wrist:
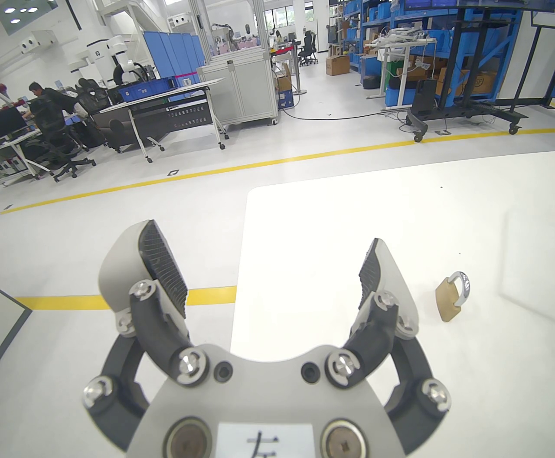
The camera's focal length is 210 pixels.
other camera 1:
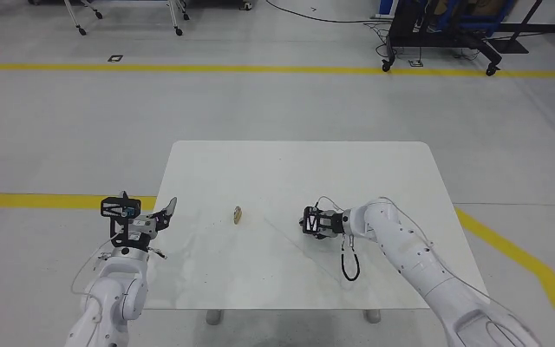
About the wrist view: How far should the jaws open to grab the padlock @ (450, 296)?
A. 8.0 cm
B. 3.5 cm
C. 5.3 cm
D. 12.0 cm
B

